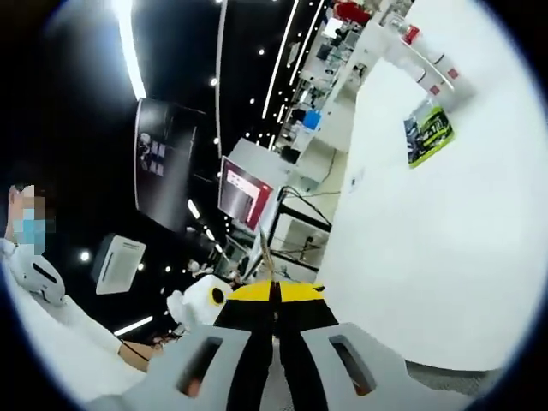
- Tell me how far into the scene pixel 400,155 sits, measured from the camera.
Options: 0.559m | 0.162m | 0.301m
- 0.301m
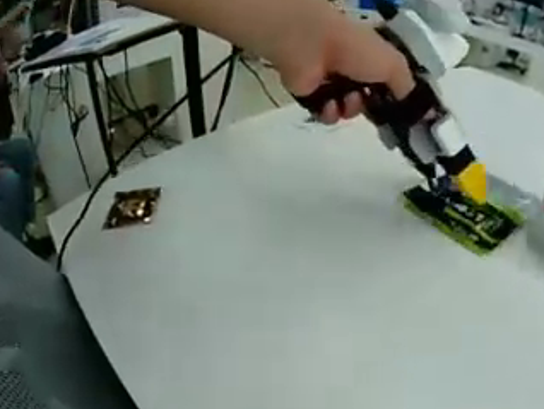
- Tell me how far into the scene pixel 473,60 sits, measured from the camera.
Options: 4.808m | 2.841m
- 2.841m
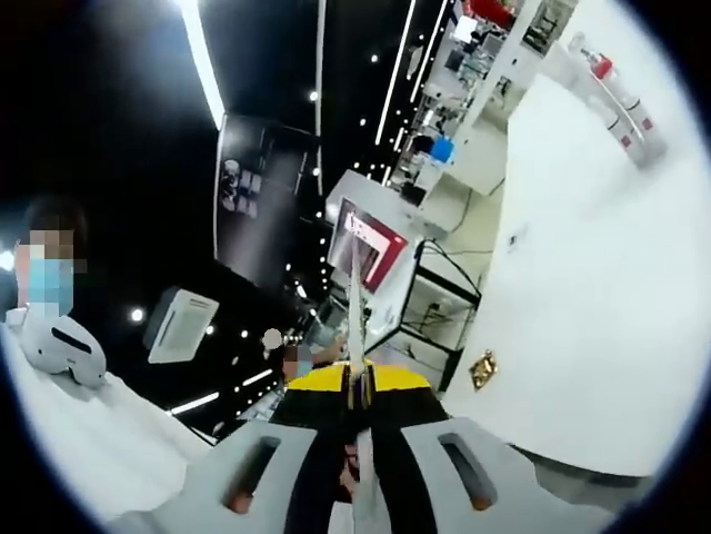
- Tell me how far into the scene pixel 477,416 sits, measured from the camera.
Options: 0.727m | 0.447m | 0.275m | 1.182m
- 0.275m
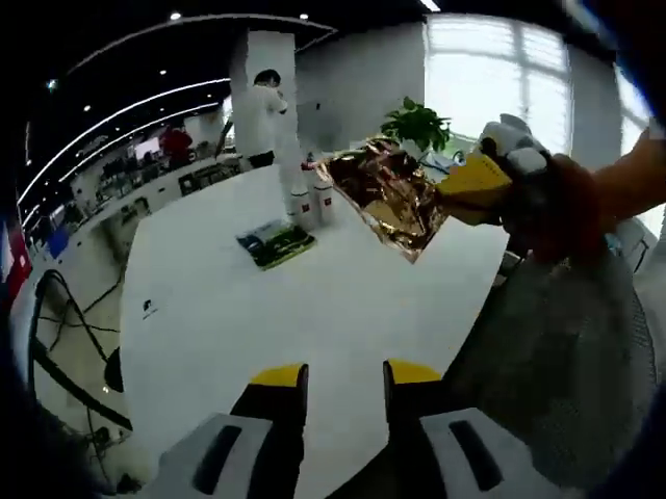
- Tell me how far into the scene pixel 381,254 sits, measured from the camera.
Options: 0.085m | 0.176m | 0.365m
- 0.365m
